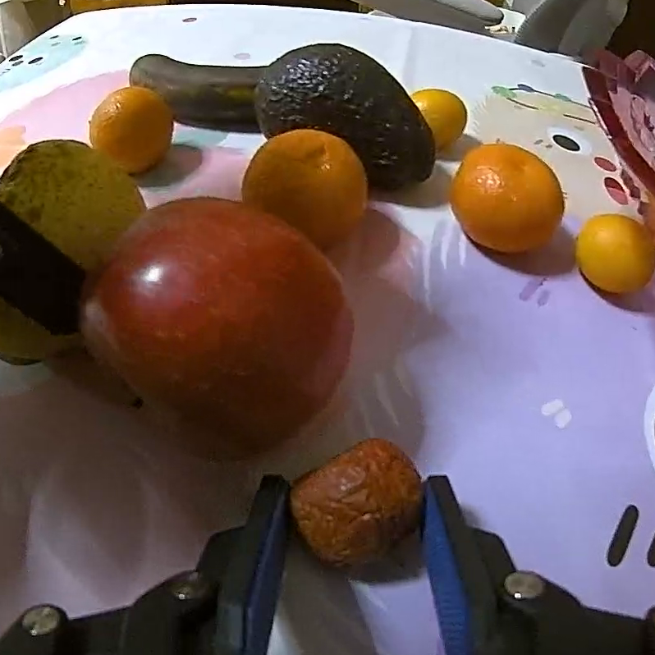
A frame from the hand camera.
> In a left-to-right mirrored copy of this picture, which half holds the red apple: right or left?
right
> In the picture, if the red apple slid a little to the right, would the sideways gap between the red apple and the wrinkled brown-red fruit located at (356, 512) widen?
no
